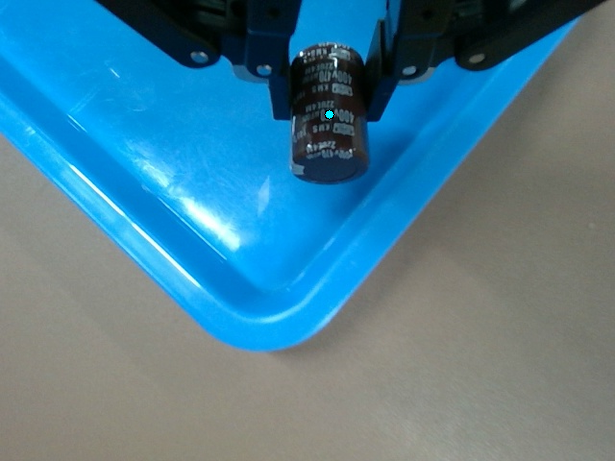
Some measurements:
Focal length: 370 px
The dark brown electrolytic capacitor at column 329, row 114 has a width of 1.1 inches.
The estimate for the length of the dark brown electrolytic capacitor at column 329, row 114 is 2.0 inches.
